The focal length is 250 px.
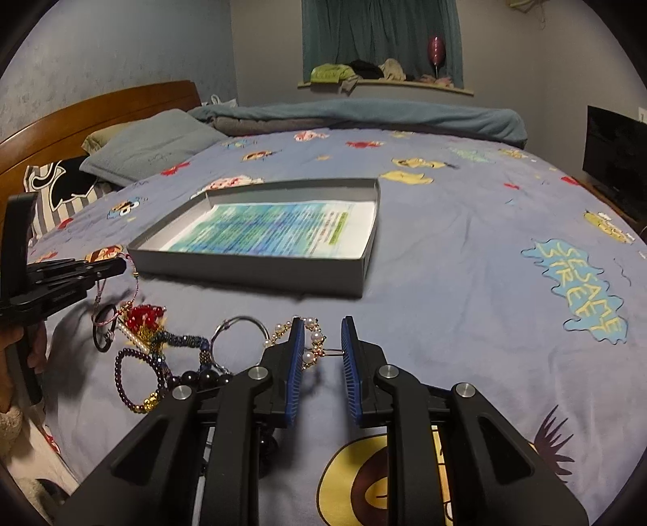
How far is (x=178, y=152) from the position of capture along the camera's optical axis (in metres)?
0.83

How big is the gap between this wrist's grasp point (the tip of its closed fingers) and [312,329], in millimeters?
15

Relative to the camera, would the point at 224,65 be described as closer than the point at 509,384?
No

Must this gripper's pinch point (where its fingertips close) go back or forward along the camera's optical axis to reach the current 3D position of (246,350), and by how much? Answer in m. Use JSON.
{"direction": "forward", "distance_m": 0.028}

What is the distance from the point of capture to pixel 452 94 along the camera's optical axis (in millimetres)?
1589

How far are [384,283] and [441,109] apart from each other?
3.743 ft

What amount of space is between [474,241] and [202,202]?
406 mm

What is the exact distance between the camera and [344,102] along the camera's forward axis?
1.02m

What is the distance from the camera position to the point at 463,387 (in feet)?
0.20

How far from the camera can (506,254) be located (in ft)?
0.67

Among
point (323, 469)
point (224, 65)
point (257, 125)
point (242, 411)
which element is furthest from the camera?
point (224, 65)

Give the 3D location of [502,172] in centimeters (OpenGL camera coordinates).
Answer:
(43.9, 22.4, -45.0)

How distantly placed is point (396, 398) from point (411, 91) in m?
2.40

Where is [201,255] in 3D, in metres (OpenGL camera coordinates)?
(-0.105, 0.008, -0.203)

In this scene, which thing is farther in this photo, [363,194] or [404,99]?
[404,99]

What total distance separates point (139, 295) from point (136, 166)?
75.8cm

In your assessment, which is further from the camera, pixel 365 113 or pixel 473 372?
pixel 365 113

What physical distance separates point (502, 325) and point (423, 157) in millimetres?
535

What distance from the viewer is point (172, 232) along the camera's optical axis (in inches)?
12.83

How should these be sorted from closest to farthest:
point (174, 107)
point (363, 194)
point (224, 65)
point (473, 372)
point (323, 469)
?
1. point (323, 469)
2. point (473, 372)
3. point (363, 194)
4. point (174, 107)
5. point (224, 65)

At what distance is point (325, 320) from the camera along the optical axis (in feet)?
0.56

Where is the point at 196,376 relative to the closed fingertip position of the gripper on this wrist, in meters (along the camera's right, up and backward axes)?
(-0.078, -0.033, -0.002)

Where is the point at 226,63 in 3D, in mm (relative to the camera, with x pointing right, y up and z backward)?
(-897, 1923, -1668)

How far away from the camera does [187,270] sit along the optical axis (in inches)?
8.70

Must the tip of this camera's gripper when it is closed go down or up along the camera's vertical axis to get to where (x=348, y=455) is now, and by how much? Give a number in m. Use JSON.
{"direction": "down", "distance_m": 0.058}

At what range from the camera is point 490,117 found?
79.7 cm

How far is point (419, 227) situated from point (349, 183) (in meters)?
0.11
